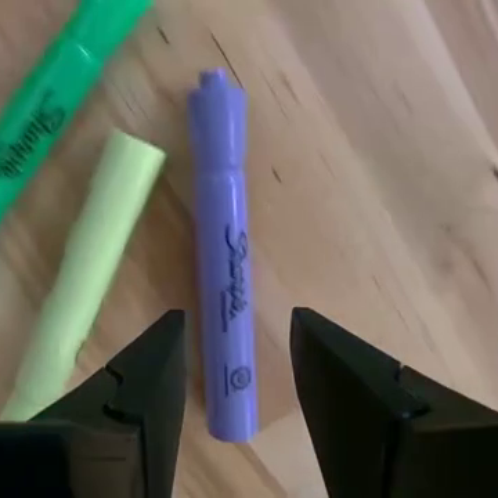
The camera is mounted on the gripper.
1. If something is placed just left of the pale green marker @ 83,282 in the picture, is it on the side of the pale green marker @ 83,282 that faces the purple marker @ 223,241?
no
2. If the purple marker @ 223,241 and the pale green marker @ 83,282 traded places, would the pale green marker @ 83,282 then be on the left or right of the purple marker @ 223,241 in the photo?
right
